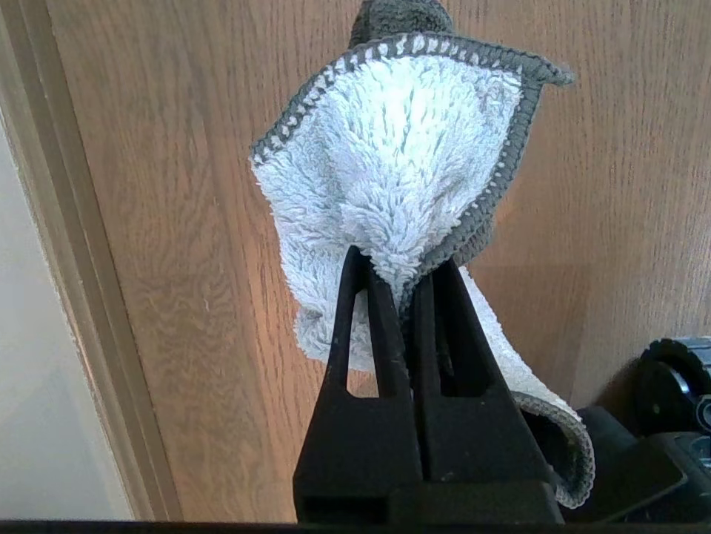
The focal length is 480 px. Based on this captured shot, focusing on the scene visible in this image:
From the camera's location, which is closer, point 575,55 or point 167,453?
point 575,55

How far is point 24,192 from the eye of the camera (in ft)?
1.27

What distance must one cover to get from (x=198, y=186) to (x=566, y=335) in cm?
43.0

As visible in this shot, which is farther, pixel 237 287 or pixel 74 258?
pixel 237 287

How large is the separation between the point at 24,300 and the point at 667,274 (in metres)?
0.62

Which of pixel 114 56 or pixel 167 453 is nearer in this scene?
pixel 114 56

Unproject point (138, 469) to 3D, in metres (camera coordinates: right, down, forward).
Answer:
(-0.252, 0.234, 0.552)

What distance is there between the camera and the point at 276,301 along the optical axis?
52.4 cm

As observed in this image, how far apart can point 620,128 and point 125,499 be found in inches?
25.78

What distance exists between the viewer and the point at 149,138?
45.1 cm

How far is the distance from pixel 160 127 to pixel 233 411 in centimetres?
33.6

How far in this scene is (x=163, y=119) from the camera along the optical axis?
1.458ft

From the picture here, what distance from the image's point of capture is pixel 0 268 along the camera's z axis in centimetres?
36.4

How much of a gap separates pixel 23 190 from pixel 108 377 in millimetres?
202

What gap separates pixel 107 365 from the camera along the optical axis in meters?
0.48

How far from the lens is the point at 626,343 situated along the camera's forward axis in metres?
0.55

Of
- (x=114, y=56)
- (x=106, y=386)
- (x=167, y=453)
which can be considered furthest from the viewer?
(x=167, y=453)

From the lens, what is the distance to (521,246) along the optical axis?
0.50 metres

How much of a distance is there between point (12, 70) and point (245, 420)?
424 millimetres

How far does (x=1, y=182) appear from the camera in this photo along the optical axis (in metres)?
0.36

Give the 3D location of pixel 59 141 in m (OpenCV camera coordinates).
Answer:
(-0.256, -0.108, 0.416)

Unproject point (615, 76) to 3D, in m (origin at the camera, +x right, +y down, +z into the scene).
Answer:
(0.235, -0.173, 0.435)

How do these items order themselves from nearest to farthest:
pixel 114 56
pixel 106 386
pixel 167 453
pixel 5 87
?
pixel 5 87
pixel 114 56
pixel 106 386
pixel 167 453
